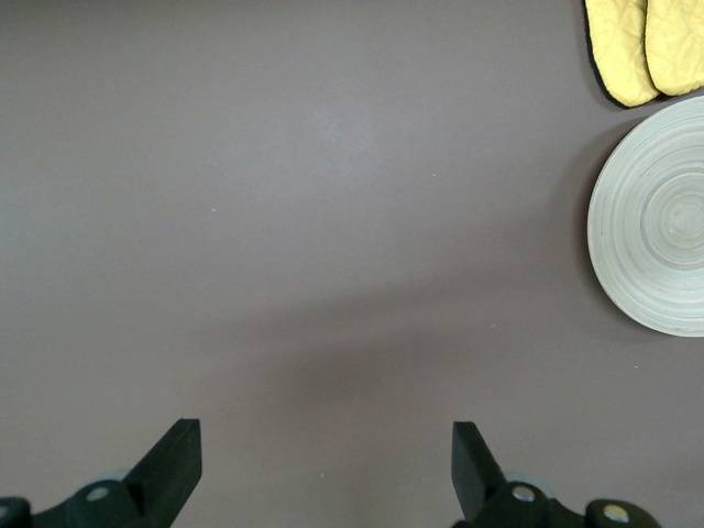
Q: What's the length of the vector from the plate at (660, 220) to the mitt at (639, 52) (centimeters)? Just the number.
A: 21
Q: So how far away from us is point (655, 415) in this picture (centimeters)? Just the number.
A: 59
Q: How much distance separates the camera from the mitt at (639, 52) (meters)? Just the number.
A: 0.51
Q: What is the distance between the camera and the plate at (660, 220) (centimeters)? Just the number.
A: 54
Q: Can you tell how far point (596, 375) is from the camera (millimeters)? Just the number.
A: 583
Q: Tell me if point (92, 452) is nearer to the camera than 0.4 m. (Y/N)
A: N.
